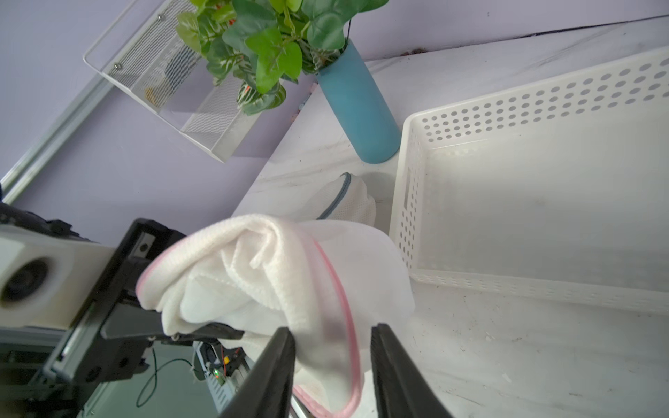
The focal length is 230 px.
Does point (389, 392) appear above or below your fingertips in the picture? below
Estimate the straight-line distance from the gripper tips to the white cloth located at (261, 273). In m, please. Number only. 0.038
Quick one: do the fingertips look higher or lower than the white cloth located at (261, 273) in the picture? lower
